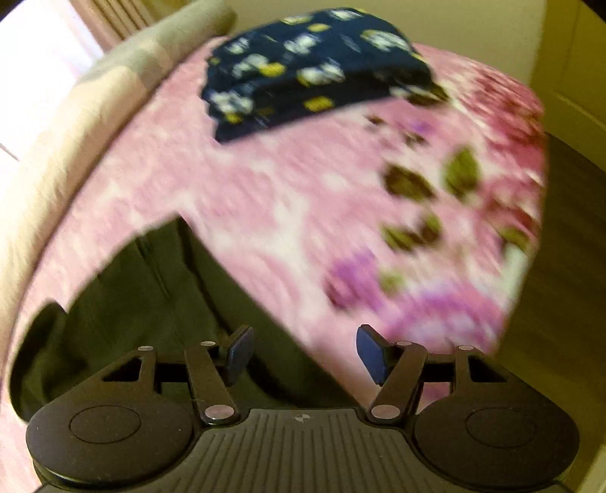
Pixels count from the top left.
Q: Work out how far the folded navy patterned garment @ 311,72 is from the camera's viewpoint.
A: approximately 28.3 cm
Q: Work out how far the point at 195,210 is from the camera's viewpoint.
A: approximately 33.3 cm
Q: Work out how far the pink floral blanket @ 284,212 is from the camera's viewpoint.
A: approximately 29.1 cm
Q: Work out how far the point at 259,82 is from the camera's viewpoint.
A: approximately 30.1 cm
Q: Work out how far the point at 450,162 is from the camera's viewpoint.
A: approximately 25.4 cm
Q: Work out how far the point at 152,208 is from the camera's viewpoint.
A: approximately 36.6 cm
